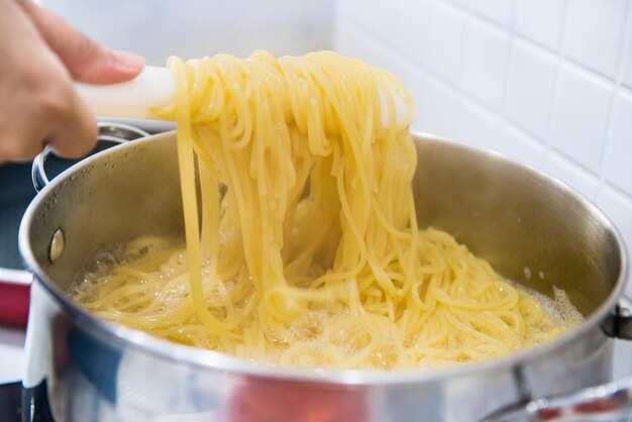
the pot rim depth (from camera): 43.8 cm.
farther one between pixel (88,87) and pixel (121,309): Pixel (121,309).
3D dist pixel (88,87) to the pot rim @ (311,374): 16.3 cm.
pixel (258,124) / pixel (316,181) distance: 6.7 cm.
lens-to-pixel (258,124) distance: 56.3 cm.
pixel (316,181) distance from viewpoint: 61.9 cm.
